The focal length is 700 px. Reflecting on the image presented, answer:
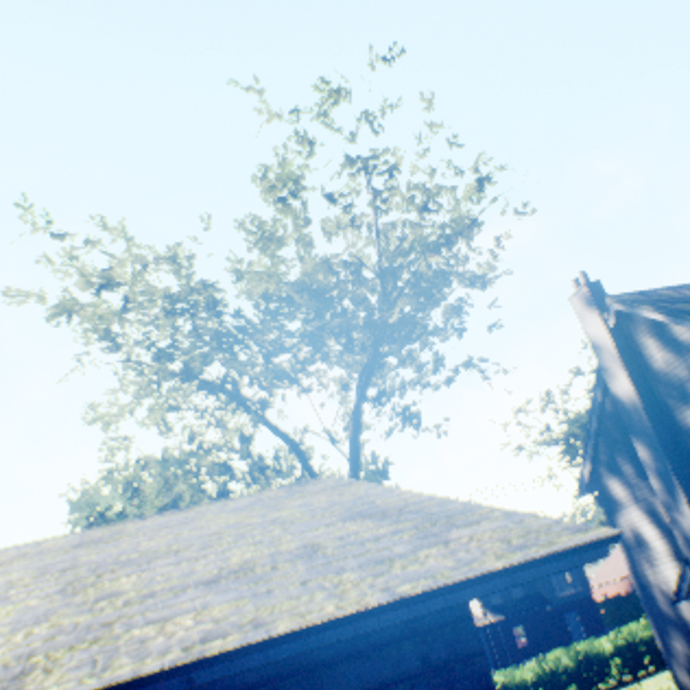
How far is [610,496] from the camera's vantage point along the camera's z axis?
876 inches

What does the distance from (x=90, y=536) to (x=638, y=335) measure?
16103mm

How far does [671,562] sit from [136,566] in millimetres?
18233

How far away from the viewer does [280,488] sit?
1050 cm

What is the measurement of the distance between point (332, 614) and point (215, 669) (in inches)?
25.6

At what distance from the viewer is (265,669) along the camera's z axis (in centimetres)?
485

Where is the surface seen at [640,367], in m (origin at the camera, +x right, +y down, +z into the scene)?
(8.66, 0.64, 19.90)

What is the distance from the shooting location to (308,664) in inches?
193

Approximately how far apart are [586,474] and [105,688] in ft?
70.0

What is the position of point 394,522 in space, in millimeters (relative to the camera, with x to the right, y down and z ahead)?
(443, 1529, 6096)

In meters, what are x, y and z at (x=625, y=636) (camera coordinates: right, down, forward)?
(12.41, 12.76, 30.51)

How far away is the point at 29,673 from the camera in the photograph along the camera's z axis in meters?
3.90

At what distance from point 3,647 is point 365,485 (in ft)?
16.3

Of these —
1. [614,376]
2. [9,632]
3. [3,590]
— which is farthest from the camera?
[614,376]

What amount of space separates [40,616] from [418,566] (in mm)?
2763

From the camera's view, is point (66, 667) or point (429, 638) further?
point (429, 638)

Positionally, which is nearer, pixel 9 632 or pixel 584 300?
pixel 9 632

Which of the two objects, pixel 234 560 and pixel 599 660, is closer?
pixel 234 560

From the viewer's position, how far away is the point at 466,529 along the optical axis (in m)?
5.28

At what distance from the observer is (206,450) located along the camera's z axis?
80.8 feet

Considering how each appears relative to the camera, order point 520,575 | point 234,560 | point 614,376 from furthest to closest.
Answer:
point 614,376 > point 234,560 > point 520,575

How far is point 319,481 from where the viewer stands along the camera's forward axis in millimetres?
10400

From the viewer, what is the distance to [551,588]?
5712 centimetres
